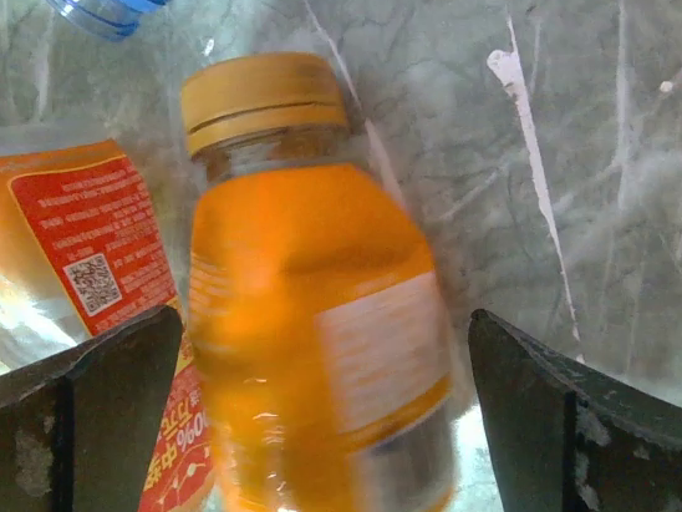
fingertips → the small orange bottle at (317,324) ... 35 millimetres
